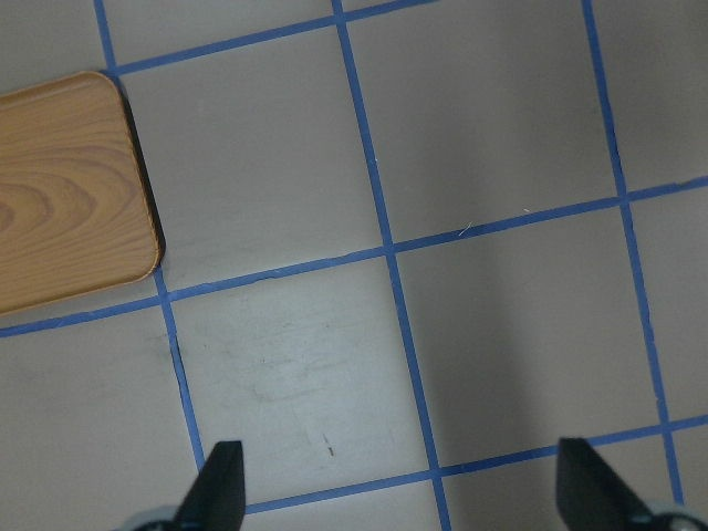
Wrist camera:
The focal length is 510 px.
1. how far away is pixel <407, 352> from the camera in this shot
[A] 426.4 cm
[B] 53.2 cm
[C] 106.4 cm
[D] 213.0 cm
B
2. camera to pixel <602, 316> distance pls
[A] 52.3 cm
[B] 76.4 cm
A
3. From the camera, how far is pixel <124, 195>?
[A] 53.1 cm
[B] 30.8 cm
A
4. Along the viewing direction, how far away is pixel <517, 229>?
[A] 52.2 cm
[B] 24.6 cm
A
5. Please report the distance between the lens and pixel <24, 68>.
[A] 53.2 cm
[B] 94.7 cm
A
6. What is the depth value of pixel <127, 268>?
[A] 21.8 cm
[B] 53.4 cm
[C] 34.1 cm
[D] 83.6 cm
B
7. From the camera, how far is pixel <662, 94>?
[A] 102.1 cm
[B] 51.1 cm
B
